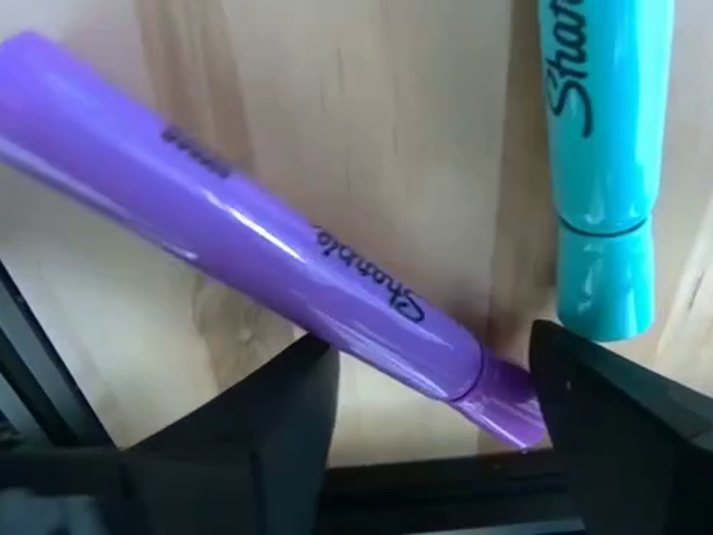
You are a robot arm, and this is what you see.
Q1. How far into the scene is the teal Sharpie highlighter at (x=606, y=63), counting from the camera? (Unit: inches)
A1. 2.7

